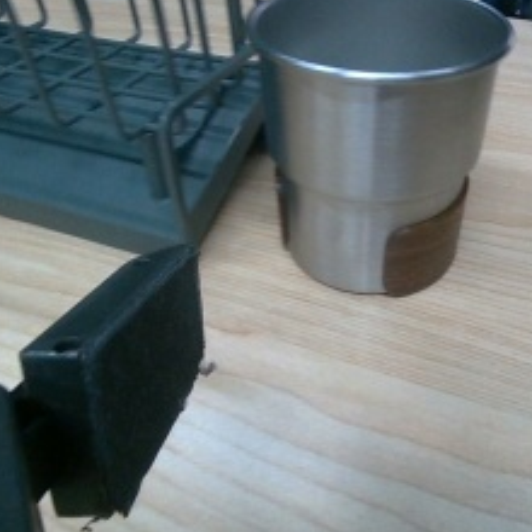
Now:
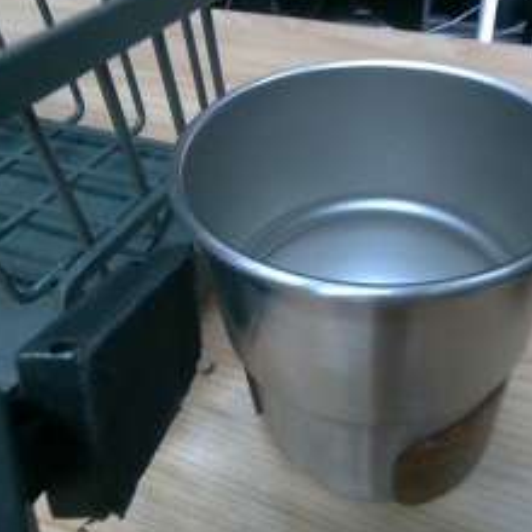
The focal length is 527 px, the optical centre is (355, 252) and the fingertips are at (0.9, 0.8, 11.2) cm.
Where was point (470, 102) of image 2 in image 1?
[438, 10]
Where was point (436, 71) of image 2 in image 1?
out of view
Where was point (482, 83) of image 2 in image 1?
out of view
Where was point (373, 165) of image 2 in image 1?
[371, 46]
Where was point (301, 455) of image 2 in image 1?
[318, 256]
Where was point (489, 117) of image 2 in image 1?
[451, 17]
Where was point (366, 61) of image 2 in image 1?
out of view
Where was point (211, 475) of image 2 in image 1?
[250, 281]
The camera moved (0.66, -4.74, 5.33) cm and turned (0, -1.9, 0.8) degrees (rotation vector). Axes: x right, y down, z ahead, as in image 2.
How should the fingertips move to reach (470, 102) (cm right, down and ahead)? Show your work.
Same point in image 1: (438, 10)
Lens distortion: small
With the camera's turn undone = (438, 10) rotated by (0, 1.9, -0.8) degrees = (453, 7)
Parallax in y = 7 - 102 = -95 px
Pixels from centre = 7 - 252 = -245 px
Depth = (focal length · move down - pixels from centre · move ahead) / parallax = (527 · (-4.74) - (-245) · 5.33) / (-95) = (-2497.98 - (-1305.85)) / (-95) = -1192.13 / (-95) = 12.5 cm
Right of the camera = (x - centre x) · depth / focal length = (470 - 355) · 12.5 / 527 = 2.7 cm
Down from the camera = (y - centre y) · depth / focal length = (102 - 252) · 12.5 / 527 = -3.6 cm
Offset = (right, down, depth) - fingertips = (2.7, -3.6, 12.5) - (0.9, 0.8, 11.2) = (1.8, -4.4, 1.3) cm
Is that point where the fingertips would close? no
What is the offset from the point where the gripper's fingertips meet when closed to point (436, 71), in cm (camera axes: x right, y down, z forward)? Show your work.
Same point in image 1: out of view, so can't triangulate
Depth by eye ≈ 12.4 cm
Right of the camera = (x - centre x) · depth / focal length = (436 - 355) · 12.4 / 527 = 1.9 cm
Down from the camera = (y - centre y) · depth / focal length = (71 - 252) · 12.4 / 527 = -4.3 cm
Offset = (right, down, depth) - fingertips = (1.9, -4.3, 12.4) - (0.9, 0.8, 11.2) = (1.0, -5.1, 1.2) cm
Is that point where the fingertips would close? no
